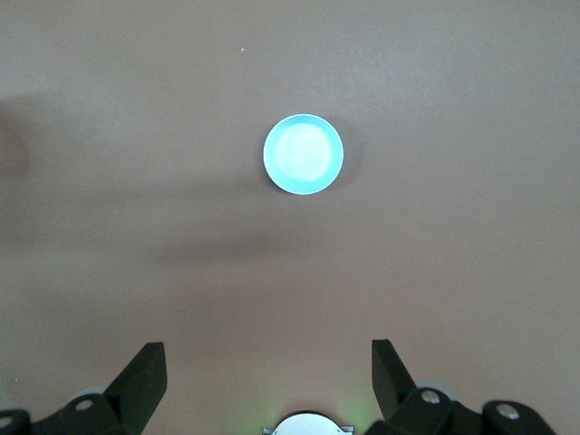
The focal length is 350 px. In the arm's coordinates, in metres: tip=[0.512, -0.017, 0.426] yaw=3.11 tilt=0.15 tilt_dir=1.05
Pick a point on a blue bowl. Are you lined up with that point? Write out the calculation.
Blue bowl: pixel (303, 147)
Where the gripper would land: (300, 195)
Error right in the image: about 0.004 m
Error up in the image: about 0.071 m
Image right, in the arm's axes = (cos(yaw), sin(yaw)) = (cos(3.11), sin(3.11)) = (-1.000, 0.032)
Image up, in the arm's axes = (-sin(yaw), cos(yaw)) = (-0.032, -1.000)
Move = error right * image right + error up * image up = 0.004 * (-1.000, 0.032) + 0.071 * (-0.032, -1.000) = (-0.006, -0.071) m
Goal = tip + move = (0.512, -0.017) + (-0.006, -0.071) = (0.506, -0.088) m
Length of the move = sqrt((-0.006)^2 + (-0.071)^2) = 0.071 m
Lined up (within 0.02 m)? 0.071 >= 0.02, so no
